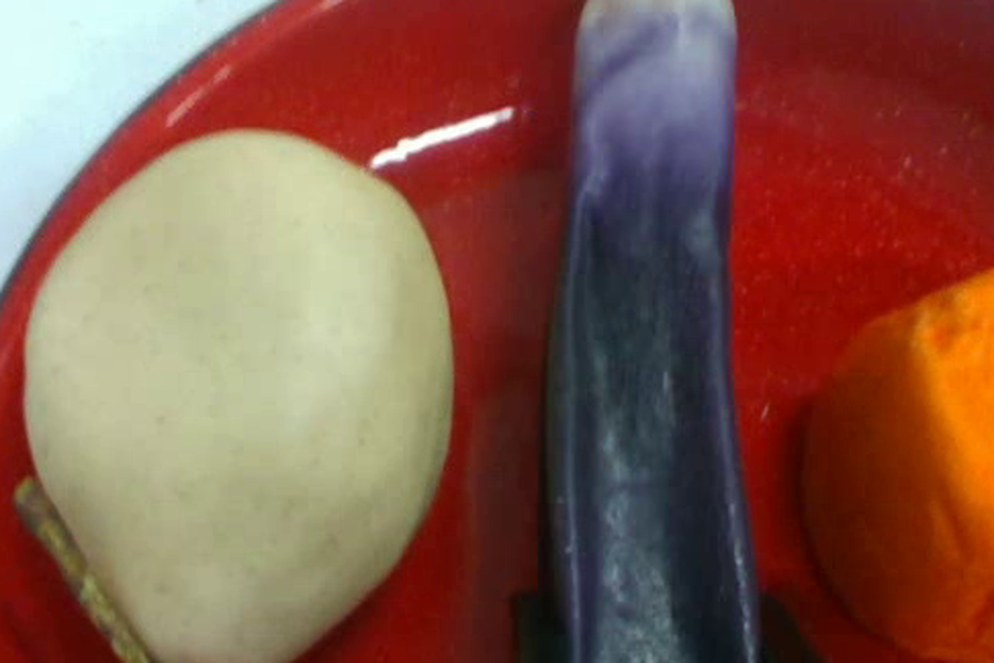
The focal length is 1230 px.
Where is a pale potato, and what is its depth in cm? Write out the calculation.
Position in the image: (236, 400)
Endpoints: (44, 541), (433, 260)
Apparent size = sqrt((433 - 44)^2 + (541 - 260)^2) = 480 px
Actual size ≈ 7.8 cm
Depth = focal length * actual size / apparent size = 1230 * 7.8 / 480 = 20.0 cm
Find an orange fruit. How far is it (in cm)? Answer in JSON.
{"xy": [962, 459], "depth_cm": 17.4}
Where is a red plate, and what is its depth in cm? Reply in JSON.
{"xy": [461, 193], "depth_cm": 25.9}
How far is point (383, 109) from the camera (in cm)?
25.4
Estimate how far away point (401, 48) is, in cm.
24.8
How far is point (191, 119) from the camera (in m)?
0.24
